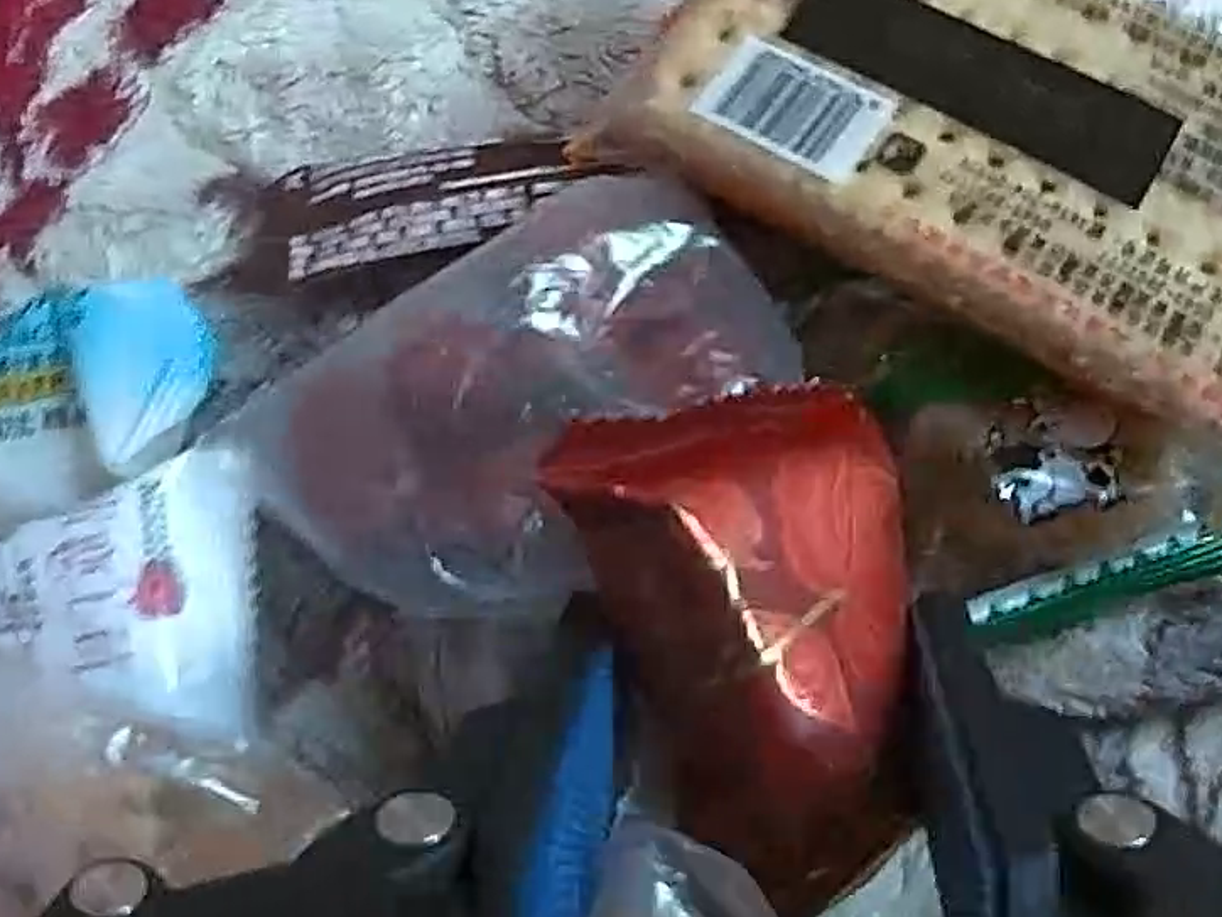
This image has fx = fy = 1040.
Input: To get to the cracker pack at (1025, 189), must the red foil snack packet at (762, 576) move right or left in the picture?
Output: right
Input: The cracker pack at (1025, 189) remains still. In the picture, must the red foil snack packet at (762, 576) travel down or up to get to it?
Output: up
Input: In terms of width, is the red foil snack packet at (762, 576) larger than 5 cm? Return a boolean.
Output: False
